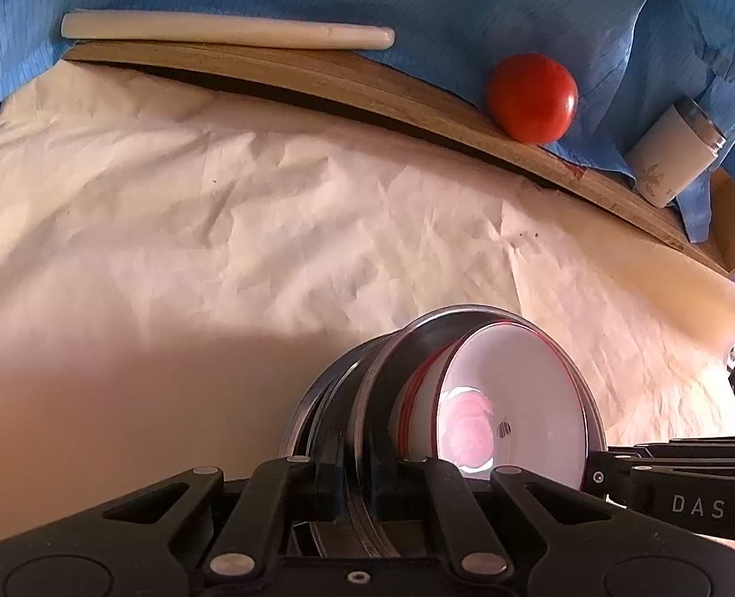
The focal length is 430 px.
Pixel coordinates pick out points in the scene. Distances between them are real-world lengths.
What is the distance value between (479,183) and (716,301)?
0.310m

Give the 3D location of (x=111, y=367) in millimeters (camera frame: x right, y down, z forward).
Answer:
(-118, 30, 173)

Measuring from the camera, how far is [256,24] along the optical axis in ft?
0.776

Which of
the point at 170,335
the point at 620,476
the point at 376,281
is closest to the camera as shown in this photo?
the point at 620,476

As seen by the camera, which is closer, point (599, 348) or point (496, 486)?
point (496, 486)

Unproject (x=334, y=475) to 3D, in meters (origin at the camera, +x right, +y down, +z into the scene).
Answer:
(-0.008, 0.045, 0.103)

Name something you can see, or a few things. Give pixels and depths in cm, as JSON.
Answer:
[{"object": "white tumbler", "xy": [669, 154], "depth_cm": 31.7}, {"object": "steel plate", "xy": [383, 378], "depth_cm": 14.4}, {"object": "red tomato", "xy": [532, 97], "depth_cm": 26.7}, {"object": "white rod", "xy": [228, 38], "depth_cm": 23.5}]

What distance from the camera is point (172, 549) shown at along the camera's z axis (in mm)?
58

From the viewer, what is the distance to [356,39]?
0.269 meters

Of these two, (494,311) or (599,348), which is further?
(599,348)

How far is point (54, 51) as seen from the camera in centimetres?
19.7

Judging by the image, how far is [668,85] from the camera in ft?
0.984

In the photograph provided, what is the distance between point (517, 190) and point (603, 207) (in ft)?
0.301

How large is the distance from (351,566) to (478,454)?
125mm

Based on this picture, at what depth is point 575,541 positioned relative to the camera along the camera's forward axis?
0.058 m

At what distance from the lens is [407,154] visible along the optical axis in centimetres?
32.5

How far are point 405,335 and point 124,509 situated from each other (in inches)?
4.42

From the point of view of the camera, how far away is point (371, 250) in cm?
27.8
